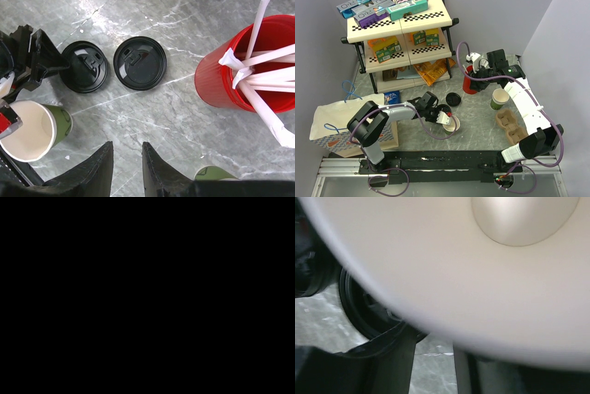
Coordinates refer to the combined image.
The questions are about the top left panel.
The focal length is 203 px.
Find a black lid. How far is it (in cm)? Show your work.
Pixel: (87, 68)
Endpoints: (80, 93), (87, 41)
Apparent size = √((87 - 80)² + (93 - 41)²) = 52 px
Actual size ≈ 9.3 cm
Distance from the camera = focal length × actual size / apparent size = 203 × 9.3 / 52 = 36.3 cm
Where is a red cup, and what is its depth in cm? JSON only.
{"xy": [223, 81], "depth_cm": 24.3}
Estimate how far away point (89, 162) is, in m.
0.10
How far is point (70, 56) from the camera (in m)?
0.37
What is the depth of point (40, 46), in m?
0.29
